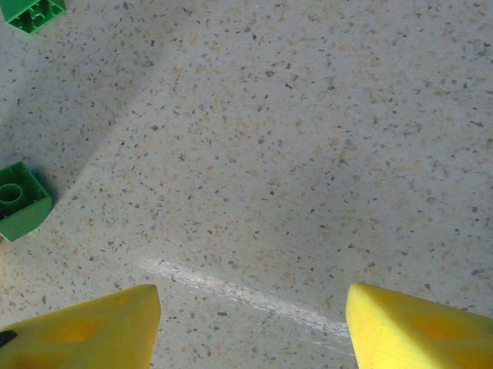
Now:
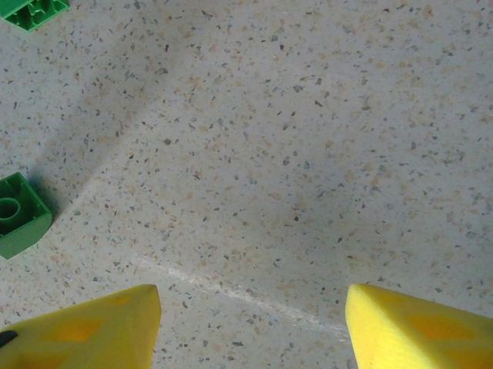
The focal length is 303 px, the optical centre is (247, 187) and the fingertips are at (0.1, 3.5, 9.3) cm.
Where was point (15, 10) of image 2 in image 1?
[18, 15]
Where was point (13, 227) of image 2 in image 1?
[16, 209]
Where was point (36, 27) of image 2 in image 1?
[37, 30]
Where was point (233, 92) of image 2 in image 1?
[212, 80]
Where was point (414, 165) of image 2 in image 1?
[377, 138]
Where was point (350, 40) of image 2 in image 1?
[315, 27]
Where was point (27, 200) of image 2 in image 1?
[29, 185]
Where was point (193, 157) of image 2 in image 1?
[178, 141]
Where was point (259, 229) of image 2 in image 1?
[238, 204]
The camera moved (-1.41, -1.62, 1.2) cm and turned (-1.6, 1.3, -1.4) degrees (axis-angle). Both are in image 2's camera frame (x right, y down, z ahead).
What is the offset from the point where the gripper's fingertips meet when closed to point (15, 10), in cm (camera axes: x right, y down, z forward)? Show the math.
Same point in image 1: (18, 15)
Lens distortion: small, but there's too little parallax to triangulate reliably
Estimated depth ≈ 16.0 cm
Right of the camera ≈ -12.4 cm
Down from the camera ≈ -9.5 cm
From the fingertips = (right, down, depth) - fingertips = (-12.4, -9.5, 16.0) - (0.1, 3.5, 9.3) = (-12.5, -13.0, 6.7) cm
Would closing now pinch that exact spot? no
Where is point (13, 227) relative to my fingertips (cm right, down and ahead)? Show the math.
Same point in image 1: (16, 209)
Lens distortion: small
With the camera's turn undone = (16, 209) rotated by (1.6, -1.3, 1.4) degrees = (5, 195)
Shift in y = 195 - 227 = -32 px
Pixels from centre = 195 - 187 = 8 px
Depth = (focal length × move down - pixels from centre × move ahead) / shift = (303 × (-1.62) - 8 × 1.2) / (-32) = (-490.86 - 9.6) / (-32) = -500.46 / (-32) = 15.6 cm
Right of the camera ≈ -12.2 cm
Down from the camera ≈ 2.1 cm
From the fingertips = (right, down, depth) - fingertips = (-12.2, 2.1, 15.6) - (0.1, 3.5, 9.3) = (-12.3, -1.4, 6.3) cm
Would closing now pinch that exact spot? no
